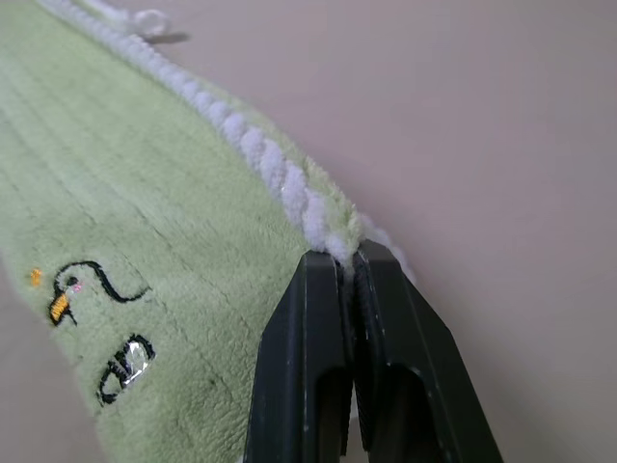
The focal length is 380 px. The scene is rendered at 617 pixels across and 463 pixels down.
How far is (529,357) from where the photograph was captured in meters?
0.111

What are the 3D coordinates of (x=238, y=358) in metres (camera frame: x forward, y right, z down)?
(0.093, -0.016, 0.031)

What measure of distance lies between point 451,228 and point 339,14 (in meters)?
0.155

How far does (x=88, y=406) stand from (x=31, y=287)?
0.157ft

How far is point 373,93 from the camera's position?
0.182 metres

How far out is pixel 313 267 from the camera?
0.249 ft

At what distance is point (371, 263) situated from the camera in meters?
0.075

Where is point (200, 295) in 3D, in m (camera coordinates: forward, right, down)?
(0.105, -0.029, 0.018)

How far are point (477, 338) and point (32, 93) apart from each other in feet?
0.727

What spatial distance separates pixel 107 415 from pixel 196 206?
63mm

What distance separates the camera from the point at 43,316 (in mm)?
117

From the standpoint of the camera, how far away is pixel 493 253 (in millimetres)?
131

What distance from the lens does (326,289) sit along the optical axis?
2.76 inches

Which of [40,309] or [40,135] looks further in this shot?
[40,135]

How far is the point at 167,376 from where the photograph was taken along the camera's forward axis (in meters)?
0.095

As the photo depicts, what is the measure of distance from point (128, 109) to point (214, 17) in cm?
10.5

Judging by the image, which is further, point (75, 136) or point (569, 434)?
point (75, 136)

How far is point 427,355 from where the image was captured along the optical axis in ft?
0.198

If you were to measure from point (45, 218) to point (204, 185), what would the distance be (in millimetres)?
61

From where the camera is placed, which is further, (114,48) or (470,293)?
(114,48)

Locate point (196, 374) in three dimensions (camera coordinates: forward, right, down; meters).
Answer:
(0.093, -0.026, 0.035)
